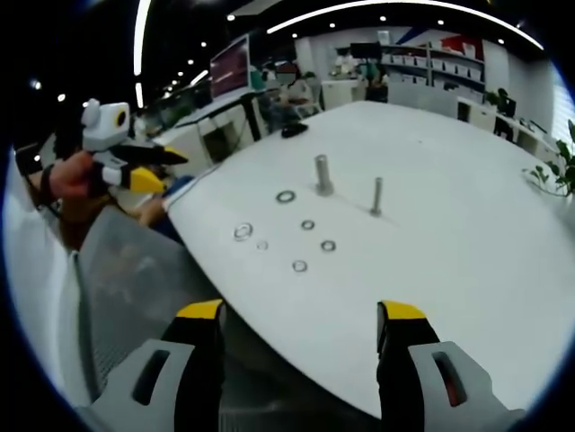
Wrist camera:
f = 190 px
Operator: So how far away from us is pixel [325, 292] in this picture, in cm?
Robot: 19.8 cm
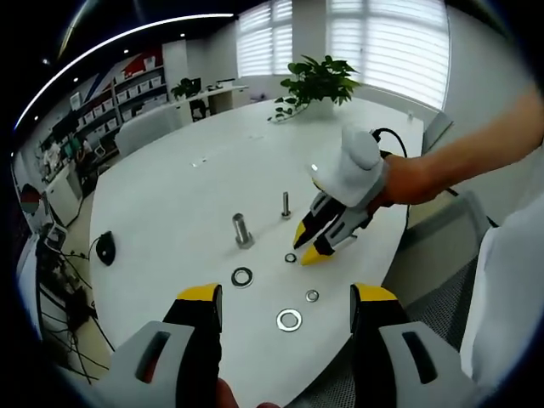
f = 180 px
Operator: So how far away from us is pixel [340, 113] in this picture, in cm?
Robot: 100.8 cm
